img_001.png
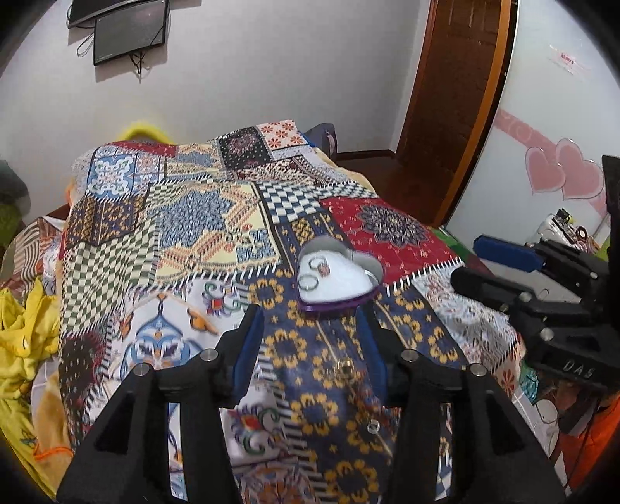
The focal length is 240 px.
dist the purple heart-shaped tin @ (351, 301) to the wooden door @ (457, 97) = 187.5 centimeters
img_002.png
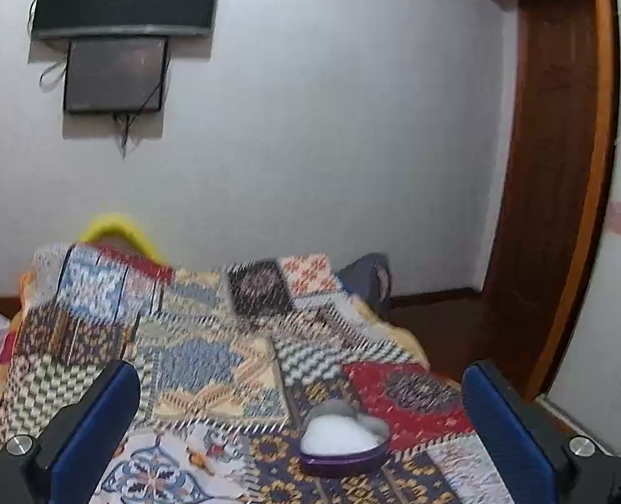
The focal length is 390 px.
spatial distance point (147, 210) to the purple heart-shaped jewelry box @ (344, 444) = 135.3 centimeters
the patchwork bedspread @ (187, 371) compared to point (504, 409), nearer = Point (504, 409)
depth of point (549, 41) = 159.9 centimeters
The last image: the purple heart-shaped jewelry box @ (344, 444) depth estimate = 37.3 centimeters
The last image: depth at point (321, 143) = 167.0 centimeters
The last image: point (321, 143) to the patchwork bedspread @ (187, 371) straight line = 135.8 centimeters
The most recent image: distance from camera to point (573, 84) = 151.4 centimeters
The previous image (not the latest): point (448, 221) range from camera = 119.7 centimeters
